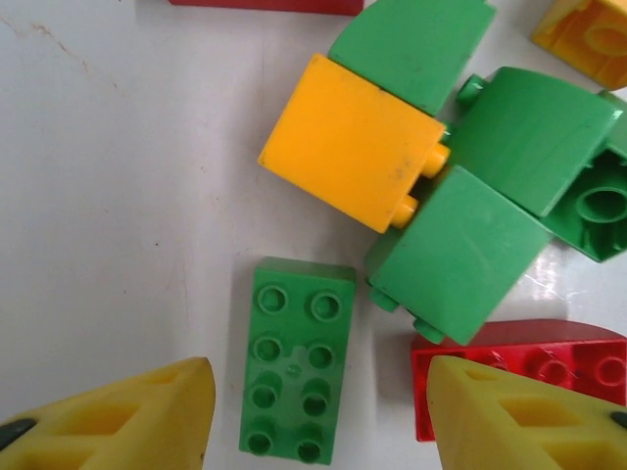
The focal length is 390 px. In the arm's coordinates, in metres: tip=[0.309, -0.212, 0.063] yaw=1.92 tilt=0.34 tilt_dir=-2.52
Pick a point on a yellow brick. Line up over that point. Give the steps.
Yellow brick: at (588, 39)
Spot straight below the gripper: (327, 338)
Error right in the picture ≈ 0.072 m
Error up in the picture ≈ 0.084 m
Picture right, in the arm's axes = (cos(yaw), sin(yaw)) = (cos(1.92), sin(1.92)) = (-0.342, 0.940)
Picture up, in the arm's axes = (-sin(yaw), cos(yaw)) = (-0.940, -0.342)
Move = error right × picture right + error up × picture up = 0.072 × (-0.342, 0.940) + 0.084 × (-0.940, -0.342) = (-0.104, 0.039) m
New position = tip + move = (0.309, -0.212) + (-0.104, 0.039) = (0.205, -0.173) m
Length of the move = √((-0.104)² + 0.039²) = 0.111 m
Lined up before moving (within 0.02 m)? 0.111 ≥ 0.02, so no
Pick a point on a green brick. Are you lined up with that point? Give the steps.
Green brick: at (460, 259)
Spot straight below the gripper: (327, 338)
Error right in the picture ≈ 0.036 m
Error up in the picture ≈ 0.027 m
Picture right, in the arm's axes = (cos(yaw), sin(yaw)) = (cos(1.92), sin(1.92)) = (-0.342, 0.940)
Picture up, in the arm's axes = (-sin(yaw), cos(yaw)) = (-0.940, -0.342)
Move = error right × picture right + error up × picture up = 0.036 × (-0.342, 0.940) + 0.027 × (-0.940, -0.342) = (-0.038, 0.025) m
New position = tip + move = (0.309, -0.212) + (-0.038, 0.025) = (0.271, -0.187) m
Length of the move = √((-0.038)² + 0.025²) = 0.045 m
Lined up (within 0.02 m)? 0.045 ≥ 0.02, so no
